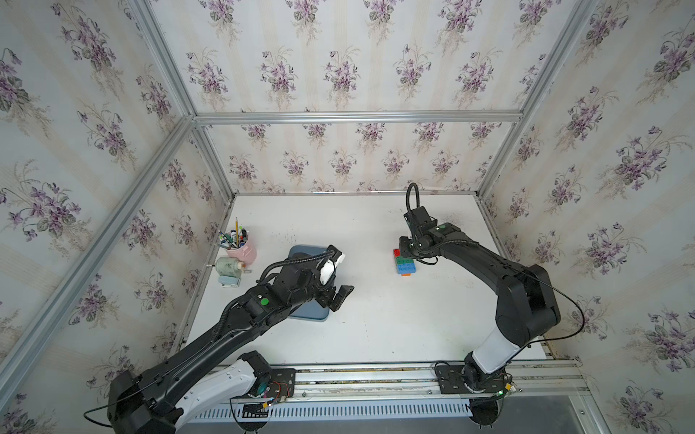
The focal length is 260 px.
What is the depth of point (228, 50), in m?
0.819
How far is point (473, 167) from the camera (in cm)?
118.7
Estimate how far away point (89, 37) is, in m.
0.596
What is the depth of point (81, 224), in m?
0.580
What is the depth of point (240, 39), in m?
0.804
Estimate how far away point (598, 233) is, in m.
0.723
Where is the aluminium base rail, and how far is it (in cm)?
(387, 392), 74.0 cm
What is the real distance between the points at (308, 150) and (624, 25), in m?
0.988
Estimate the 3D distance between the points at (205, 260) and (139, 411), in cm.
74.8
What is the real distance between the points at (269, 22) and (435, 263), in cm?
84.3
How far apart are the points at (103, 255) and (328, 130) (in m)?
0.786
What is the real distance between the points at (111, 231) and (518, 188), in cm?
129.5
